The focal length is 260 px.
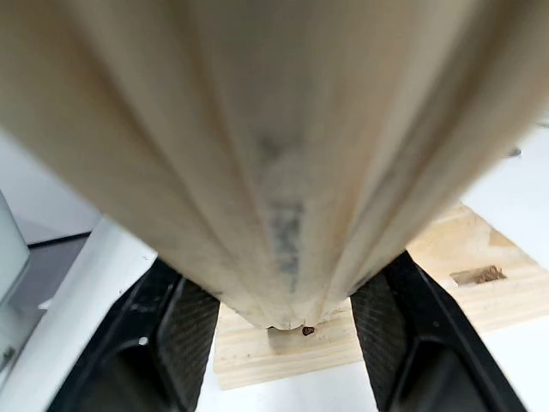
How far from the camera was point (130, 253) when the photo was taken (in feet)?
0.963

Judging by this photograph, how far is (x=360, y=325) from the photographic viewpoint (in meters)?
0.078

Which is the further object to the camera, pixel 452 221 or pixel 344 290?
pixel 452 221

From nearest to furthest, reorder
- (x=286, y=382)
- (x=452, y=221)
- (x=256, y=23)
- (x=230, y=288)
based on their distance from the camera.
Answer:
1. (x=256, y=23)
2. (x=230, y=288)
3. (x=286, y=382)
4. (x=452, y=221)

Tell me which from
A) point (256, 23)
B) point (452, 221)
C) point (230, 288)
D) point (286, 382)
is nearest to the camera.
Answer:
point (256, 23)

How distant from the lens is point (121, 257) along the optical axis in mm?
291

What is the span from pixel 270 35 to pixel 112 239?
14.03 inches

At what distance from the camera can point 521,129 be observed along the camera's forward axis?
0.140ft

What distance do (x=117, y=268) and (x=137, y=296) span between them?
262 mm

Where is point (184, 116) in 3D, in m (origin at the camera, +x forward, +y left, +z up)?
(0.039, 0.014, 0.014)

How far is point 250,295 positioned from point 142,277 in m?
0.028

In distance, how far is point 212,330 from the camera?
7.9 centimetres

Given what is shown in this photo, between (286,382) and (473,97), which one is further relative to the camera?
(286,382)

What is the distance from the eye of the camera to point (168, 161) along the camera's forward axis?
43mm

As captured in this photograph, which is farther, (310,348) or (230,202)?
(310,348)

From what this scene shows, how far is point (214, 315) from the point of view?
0.264 ft

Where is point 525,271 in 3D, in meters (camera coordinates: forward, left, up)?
(0.184, -0.175, -0.042)

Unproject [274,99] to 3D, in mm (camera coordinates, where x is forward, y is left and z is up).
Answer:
(37, 1, 16)

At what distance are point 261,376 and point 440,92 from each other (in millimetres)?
180

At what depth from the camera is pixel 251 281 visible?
66 mm

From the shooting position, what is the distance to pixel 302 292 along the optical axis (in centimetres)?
7.1

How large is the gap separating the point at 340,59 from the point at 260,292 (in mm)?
57
